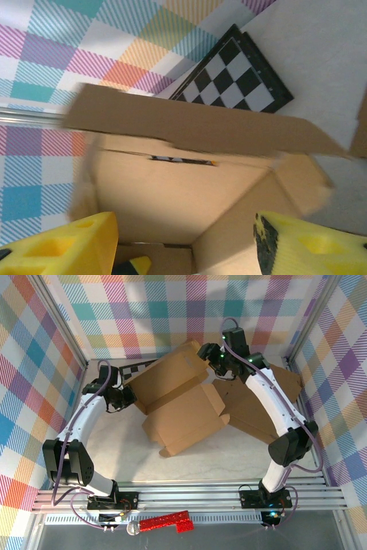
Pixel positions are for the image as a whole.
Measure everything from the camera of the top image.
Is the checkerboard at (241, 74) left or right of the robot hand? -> right
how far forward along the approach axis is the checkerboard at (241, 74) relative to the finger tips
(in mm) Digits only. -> 351
